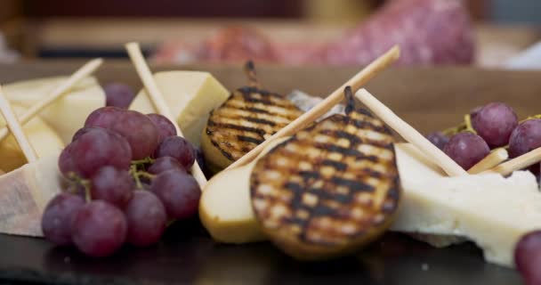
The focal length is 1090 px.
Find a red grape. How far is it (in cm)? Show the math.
Position in the image: (100, 151)
Edges: (71, 154), (129, 149)
Span in the image = √((129 − 71)² + (154 − 149)²) = 58 px
Actual span ≈ 2.4 cm
Distance from the camera = focal length × actual span / span in the image = 1090 × 2.4 / 58 = 45.1 cm
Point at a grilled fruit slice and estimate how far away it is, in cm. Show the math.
Position in the image: (328, 186)
Edges: (270, 238), (389, 133)
Span in the image = √((389 − 270)² + (238 − 133)²) = 159 px
Actual span ≈ 6.3 cm
Distance from the camera = focal length × actual span / span in the image = 1090 × 6.3 / 159 = 43.2 cm
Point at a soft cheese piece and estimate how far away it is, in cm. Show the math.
Position in the image: (231, 205)
Edges: (223, 241), (273, 142)
Span in the image = √((273 − 223)² + (241 − 142)²) = 111 px
Actual span ≈ 4.7 cm
Distance from the camera = focal length × actual span / span in the image = 1090 × 4.7 / 111 = 46.2 cm
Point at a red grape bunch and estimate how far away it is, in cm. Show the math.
Position in the image: (122, 183)
Edges: (58, 244), (175, 132)
Span in the image = √((175 − 58)² + (244 − 132)²) = 162 px
Actual span ≈ 6.7 cm
Distance from the camera = focal length × actual span / span in the image = 1090 × 6.7 / 162 = 45.1 cm
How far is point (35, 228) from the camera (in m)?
0.470
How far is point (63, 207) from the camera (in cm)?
44.2
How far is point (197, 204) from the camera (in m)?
0.469
